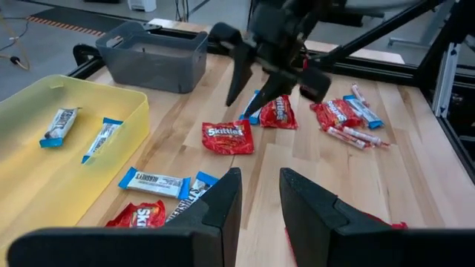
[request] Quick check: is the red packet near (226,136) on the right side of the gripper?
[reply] No
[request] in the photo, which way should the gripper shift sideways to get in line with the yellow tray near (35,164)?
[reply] left
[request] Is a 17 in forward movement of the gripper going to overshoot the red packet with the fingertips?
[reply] Yes
